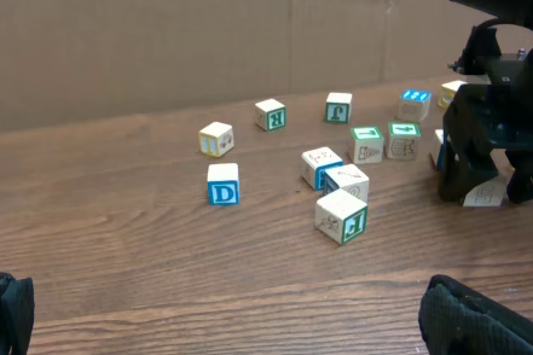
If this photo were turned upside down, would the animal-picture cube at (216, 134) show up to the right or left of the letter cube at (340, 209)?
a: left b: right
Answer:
b
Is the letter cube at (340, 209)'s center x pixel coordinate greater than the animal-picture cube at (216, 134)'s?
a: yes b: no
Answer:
a
